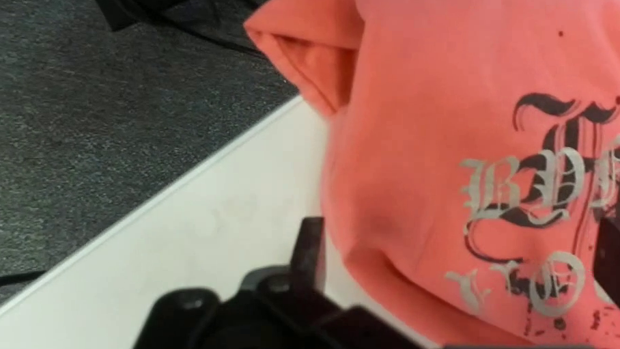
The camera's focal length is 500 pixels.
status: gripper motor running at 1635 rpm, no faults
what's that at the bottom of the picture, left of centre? part of the black gripper
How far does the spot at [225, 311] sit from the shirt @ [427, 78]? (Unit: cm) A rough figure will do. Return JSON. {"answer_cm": 11}
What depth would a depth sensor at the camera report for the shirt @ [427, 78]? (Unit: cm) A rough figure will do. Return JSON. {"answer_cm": 18}
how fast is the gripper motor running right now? the gripper motor is running at 1635 rpm.
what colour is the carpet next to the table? the carpet is dark grey.
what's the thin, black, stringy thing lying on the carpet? a black cable
